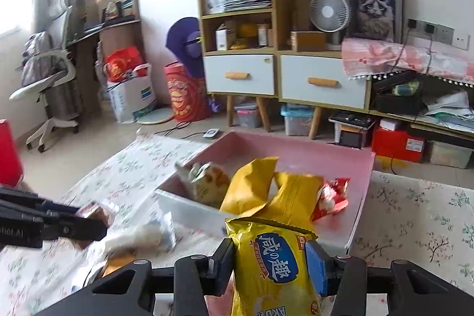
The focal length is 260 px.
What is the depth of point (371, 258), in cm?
27.6
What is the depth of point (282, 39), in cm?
102.5
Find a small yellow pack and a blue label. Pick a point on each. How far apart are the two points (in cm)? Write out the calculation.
Small yellow pack: pixel (273, 284), depth ~ 11.3 cm
Blue label: pixel (275, 254), depth ~ 12.0 cm
Offset across the image ~ 1.2 cm
Depth offset = 12.0 - 11.3 = 0.7 cm
Distance = sqrt(offset across the image**2 + depth offset**2) = sqrt(1.2**2 + 0.7**2) = 1.4 cm
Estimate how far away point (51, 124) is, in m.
1.517
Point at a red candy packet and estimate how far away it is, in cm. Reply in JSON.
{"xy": [332, 201], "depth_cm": 31.5}
